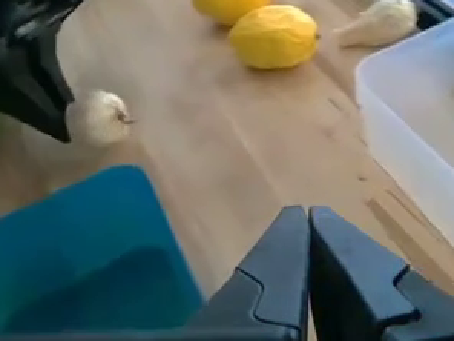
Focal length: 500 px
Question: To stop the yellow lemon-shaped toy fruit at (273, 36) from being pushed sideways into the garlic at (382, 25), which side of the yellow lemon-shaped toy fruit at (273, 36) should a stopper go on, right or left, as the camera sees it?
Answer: right

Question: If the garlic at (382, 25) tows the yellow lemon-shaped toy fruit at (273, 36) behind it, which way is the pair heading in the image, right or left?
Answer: right

